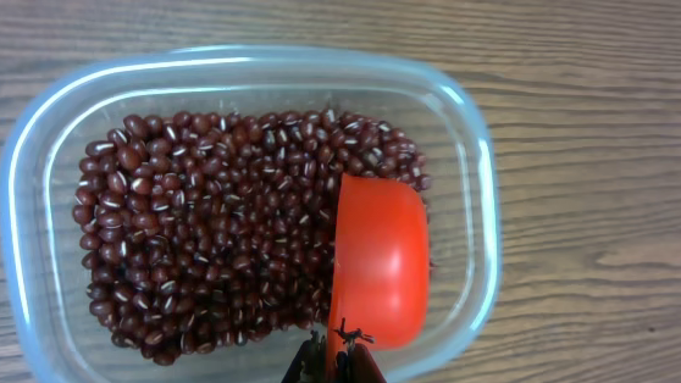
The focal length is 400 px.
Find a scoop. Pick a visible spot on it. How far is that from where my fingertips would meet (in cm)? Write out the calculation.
Where the fingertips would meet: at (344, 363), depth: about 9.5 cm
Scoop: at (381, 242), depth: about 12.2 cm
Ahead = object depth - fingertip depth = 12.2 - 9.5 = 2.7 cm
Right of the fingertips: about 1.1 cm
Down from the fingertips: about -2.7 cm
Total distance = sqrt(ahead^2 + right^2 + down^2) = sqrt(2.7^2 + 1.1^2 + (-2.7)^2) = 4.0 cm
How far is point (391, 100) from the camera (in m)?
0.154
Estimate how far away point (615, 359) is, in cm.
27.5
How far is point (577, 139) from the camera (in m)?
0.259
